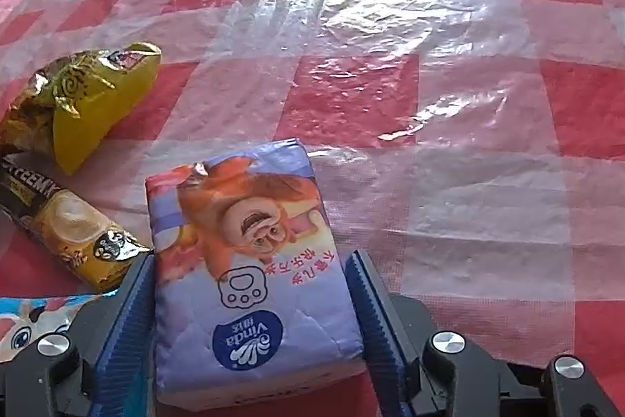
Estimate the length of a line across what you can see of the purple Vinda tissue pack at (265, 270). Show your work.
Actual size ~ 4.8 cm
Endpoints: (156, 290), (339, 257)
Size in the image = sqrt((339 - 156)**2 + (290 - 257)**2) = 186 px
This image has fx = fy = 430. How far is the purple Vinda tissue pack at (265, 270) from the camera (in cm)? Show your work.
Depth = focal length * actual size / size in the image = 430 * 4.8 / 186 = 11.1 cm
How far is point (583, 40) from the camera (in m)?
0.158
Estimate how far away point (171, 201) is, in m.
0.123
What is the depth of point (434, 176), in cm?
13.9
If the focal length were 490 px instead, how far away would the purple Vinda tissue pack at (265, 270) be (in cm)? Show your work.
Depth = focal length * actual size / size in the image = 490 * 4.8 / 186 = 12.6 cm
